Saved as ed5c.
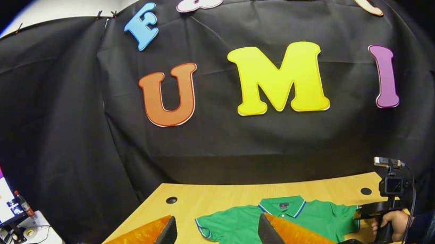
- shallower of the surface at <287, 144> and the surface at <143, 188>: surface at <287, 144>
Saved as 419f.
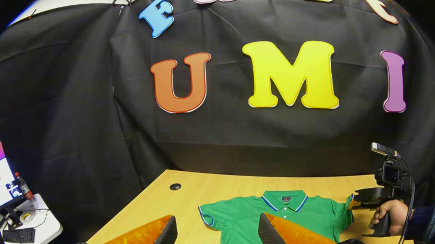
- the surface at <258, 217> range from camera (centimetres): 42.0
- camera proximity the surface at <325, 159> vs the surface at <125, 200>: surface at <325, 159>
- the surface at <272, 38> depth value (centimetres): 55.4
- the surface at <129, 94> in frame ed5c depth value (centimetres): 74.5
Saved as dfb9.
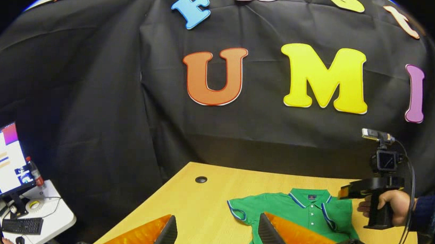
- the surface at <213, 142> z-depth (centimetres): 76.0
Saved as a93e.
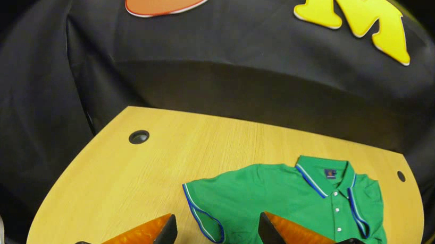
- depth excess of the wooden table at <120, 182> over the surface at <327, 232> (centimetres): 8.6
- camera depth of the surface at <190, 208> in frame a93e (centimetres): 22.4
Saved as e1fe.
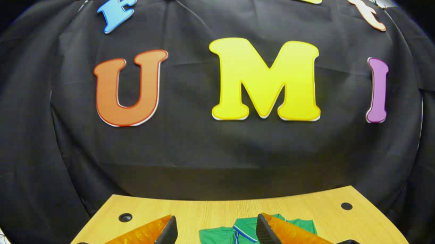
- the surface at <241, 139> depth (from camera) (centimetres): 49.8
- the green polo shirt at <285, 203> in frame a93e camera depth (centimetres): 23.2
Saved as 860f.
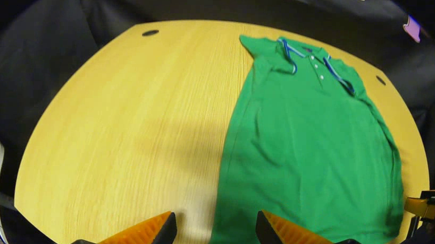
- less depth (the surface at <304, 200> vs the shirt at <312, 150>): surface at <304, 200>
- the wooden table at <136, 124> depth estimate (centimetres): 21.5
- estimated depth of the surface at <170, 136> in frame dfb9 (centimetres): 86.3
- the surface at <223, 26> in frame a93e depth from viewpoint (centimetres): 31.9
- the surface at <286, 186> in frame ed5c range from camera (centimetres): 59.5
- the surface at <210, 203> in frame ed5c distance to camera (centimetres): 57.5
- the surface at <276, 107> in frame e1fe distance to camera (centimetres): 48.9
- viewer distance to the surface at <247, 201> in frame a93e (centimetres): 23.8
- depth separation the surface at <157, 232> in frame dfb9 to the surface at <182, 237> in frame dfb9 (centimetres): 25.0
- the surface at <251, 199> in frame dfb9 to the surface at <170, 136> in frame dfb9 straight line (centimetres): 55.0
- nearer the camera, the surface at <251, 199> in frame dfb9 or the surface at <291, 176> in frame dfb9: surface at <251, 199> in frame dfb9
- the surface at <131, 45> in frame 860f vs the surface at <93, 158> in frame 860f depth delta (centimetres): 20.7
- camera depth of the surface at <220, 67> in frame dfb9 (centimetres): 70.1
